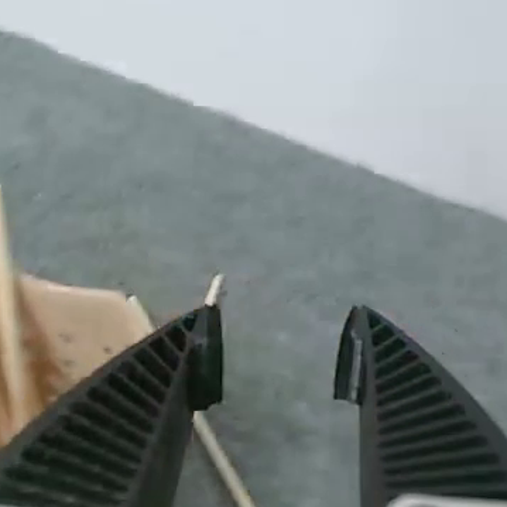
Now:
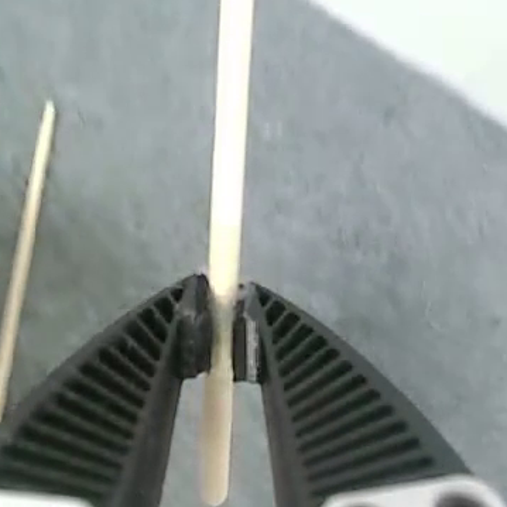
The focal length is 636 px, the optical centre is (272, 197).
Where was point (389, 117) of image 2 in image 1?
[444, 245]
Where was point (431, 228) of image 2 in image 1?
out of view
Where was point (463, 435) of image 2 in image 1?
out of view
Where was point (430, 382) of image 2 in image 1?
out of view
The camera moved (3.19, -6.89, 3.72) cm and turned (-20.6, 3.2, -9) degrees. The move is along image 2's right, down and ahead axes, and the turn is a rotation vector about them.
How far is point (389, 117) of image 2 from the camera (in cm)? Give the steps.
In image 1: (444, 245)
Lens distortion: small
With the camera's turn undone = (444, 245) rotated by (20.6, -3.2, 9) degrees = (419, 38)
Shift in y = 38 − 117 = -79 px
Pixels from centre = 38 − 197 = -159 px
Depth = (focal length × move down − pixels from centre × move ahead) ÷ shift = (636 × (-6.89) − (-159) × 3.72) ÷ (-79) = (-4382.04 − (-591.48)) ÷ (-79) = -3790.56 ÷ (-79) = 48.0 cm
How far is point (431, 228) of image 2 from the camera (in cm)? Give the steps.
In image 1: out of view, so can't triangulate
Depth by eye ≈ 44.8 cm
